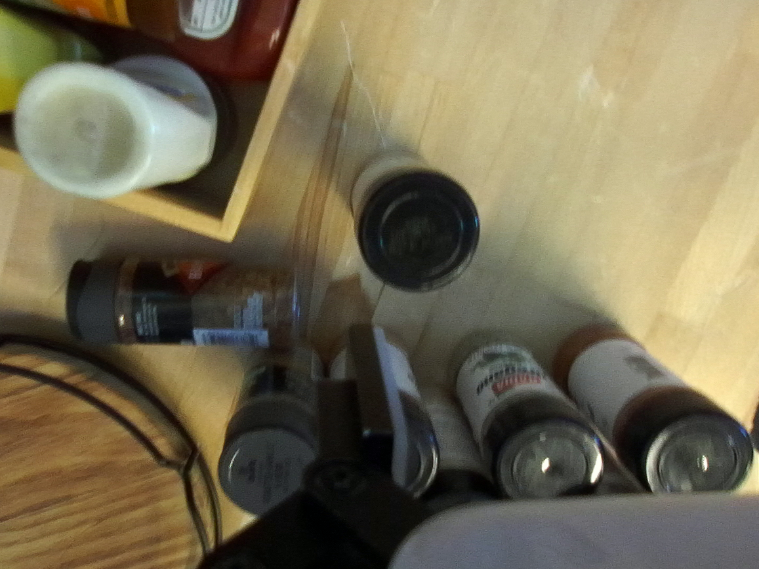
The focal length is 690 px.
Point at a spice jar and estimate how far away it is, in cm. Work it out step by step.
Pixel: (537, 438)
Opposite edges: (479, 446), (570, 401)
Size in pixels = sqrt((570 - 479)**2 + (446 - 401)**2) = 102 px
True size ~ 4.1 cm
Distance = focal length * true size / size in pixels = 690 * 4.1 / 102 = 27.7 cm
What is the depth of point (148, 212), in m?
0.287
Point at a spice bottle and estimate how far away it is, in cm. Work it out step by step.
Pixel: (681, 443)
Opposite edges: (619, 454), (679, 378)
Size in pixels = sqrt((679 - 619)**2 + (454 - 378)**2) = 97 px
True size ~ 4.0 cm
Distance = focal length * true size / size in pixels = 690 * 4.0 / 97 = 28.5 cm
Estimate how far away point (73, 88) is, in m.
0.203
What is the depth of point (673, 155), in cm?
34.2
